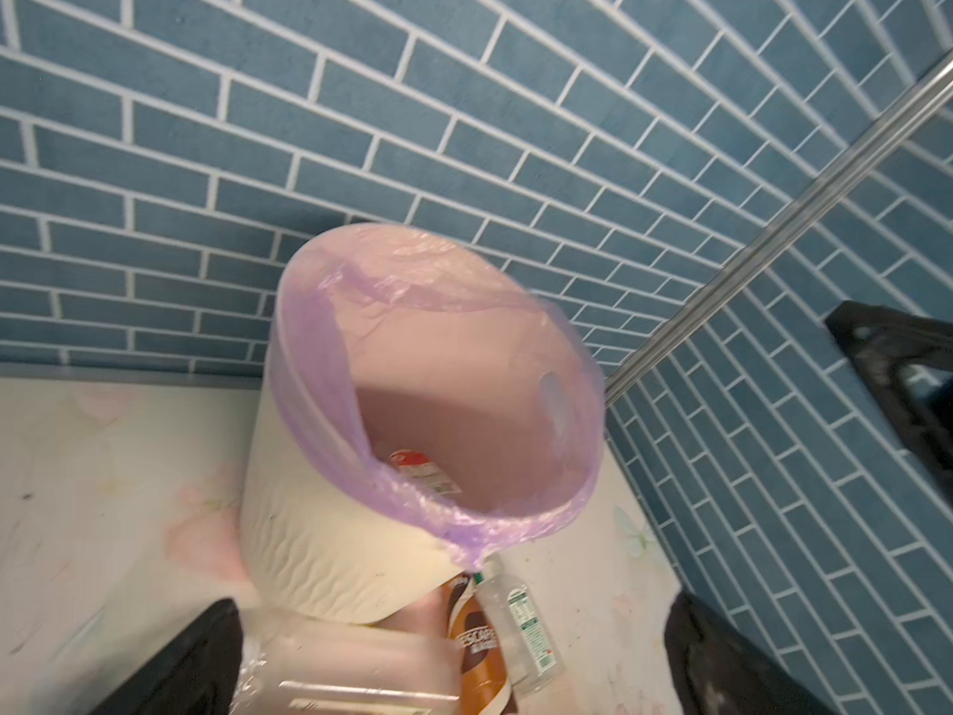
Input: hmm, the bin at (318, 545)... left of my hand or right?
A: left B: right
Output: A
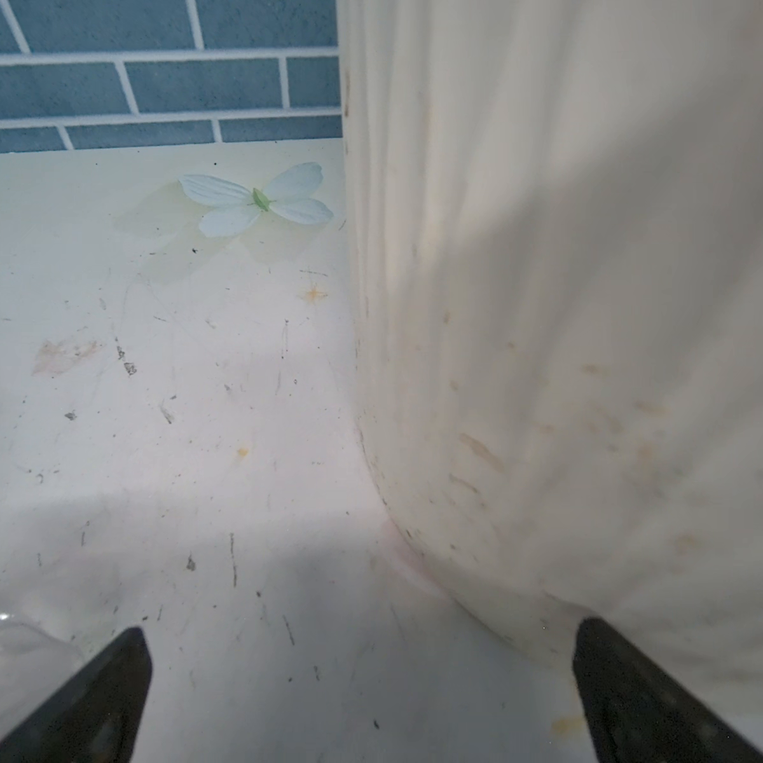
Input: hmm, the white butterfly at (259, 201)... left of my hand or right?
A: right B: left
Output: B
